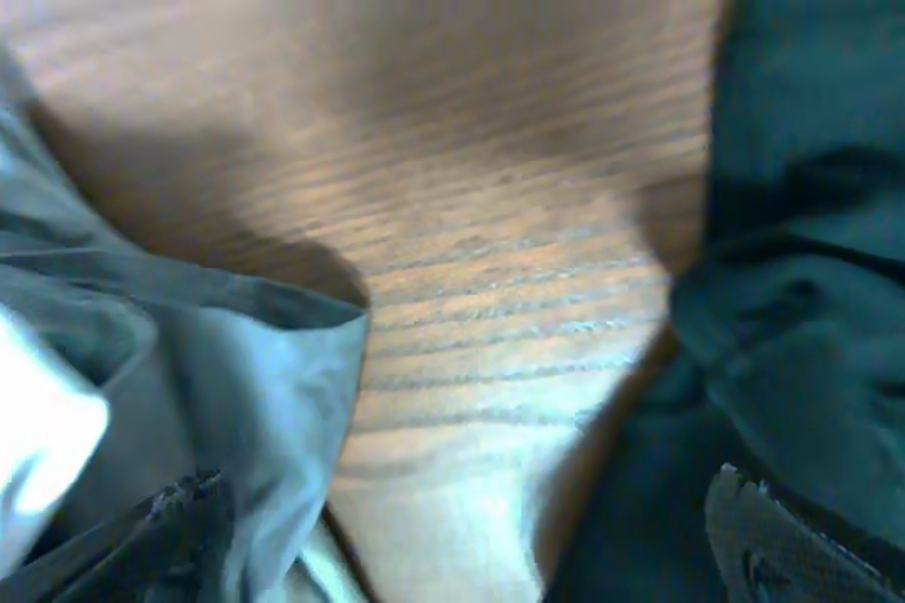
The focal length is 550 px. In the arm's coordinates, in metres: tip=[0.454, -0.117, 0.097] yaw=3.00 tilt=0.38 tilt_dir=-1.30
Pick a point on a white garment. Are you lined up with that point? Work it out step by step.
White garment: pixel (19, 411)
Going straight down, the gripper lands at: (514, 362)
Offset right in the picture: about -0.092 m
Offset up in the picture: about 0.009 m, ignoring height (the point only appears below the landing spot because of the viewpoint)
Picture right, in the arm's axes = (cos(yaw), sin(yaw)) = (cos(3.00), sin(3.00)) = (-0.990, 0.141)
Picture up, in the arm's axes = (-sin(yaw), cos(yaw)) = (-0.141, -0.990)
Move = offset right * picture right + offset up * picture up = -0.092 * (-0.990, 0.141) + 0.009 * (-0.141, -0.990) = (0.090, -0.022) m
Target = tip + move = (0.454, -0.117) + (0.090, -0.022) = (0.544, -0.139) m
Length of the move = sqrt(0.090^2 + (-0.022)^2) = 0.093 m
Lined up (within 0.02 m)? 0.093 >= 0.02, so no
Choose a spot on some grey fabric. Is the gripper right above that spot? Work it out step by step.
Grey fabric: pixel (220, 352)
Going straight down, the gripper lands at: (514, 362)
Offset right in the picture: about -0.090 m
Offset up in the picture: about 0.008 m
Picture right, in the arm's axes = (cos(yaw), sin(yaw)) = (cos(3.00), sin(3.00)) = (-0.990, 0.141)
Picture up, in the arm's axes = (-sin(yaw), cos(yaw)) = (-0.141, -0.990)
Move = offset right * picture right + offset up * picture up = -0.090 * (-0.990, 0.141) + 0.008 * (-0.141, -0.990) = (0.088, -0.021) m
Target = tip + move = (0.454, -0.117) + (0.088, -0.021) = (0.542, -0.138) m
Length of the move = sqrt(0.088^2 + (-0.021)^2) = 0.090 m
Lined up (within 0.02 m)? 0.090 >= 0.02, so no
